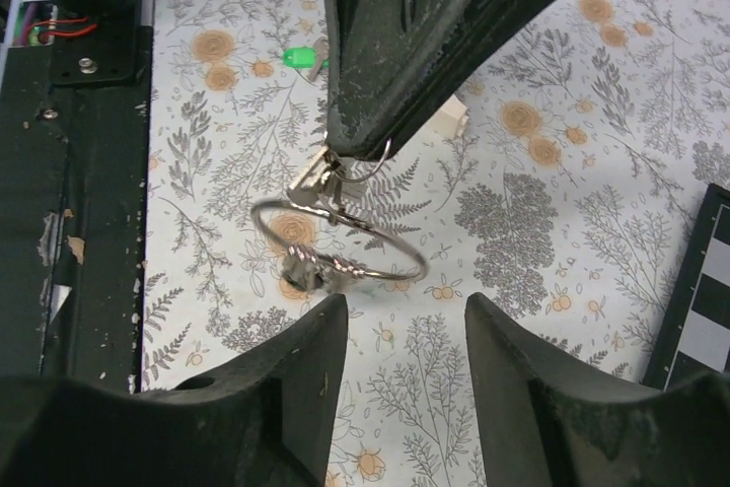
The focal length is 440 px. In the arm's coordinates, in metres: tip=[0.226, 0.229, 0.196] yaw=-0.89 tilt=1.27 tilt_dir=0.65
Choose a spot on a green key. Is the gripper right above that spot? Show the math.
Green key: at (300, 56)
Where the gripper would land: (388, 370)
Offset right in the image ≈ -0.088 m
Offset up in the image ≈ 0.291 m
Image right, in the arm's axes = (cos(yaw), sin(yaw)) = (cos(-0.89), sin(-0.89)) = (0.629, -0.777)
Image up, in the arm's axes = (-sin(yaw), cos(yaw)) = (0.777, 0.629)
Move = offset right · image right + offset up · image up = -0.088 · (0.629, -0.777) + 0.291 · (0.777, 0.629) = (0.171, 0.251) m
New position = tip + move = (0.226, 0.229) + (0.171, 0.251) = (0.397, 0.480) m
Length of the move = √(0.171² + 0.251²) = 0.304 m
Lined up (within 0.02 m)? 0.304 ≥ 0.02, so no
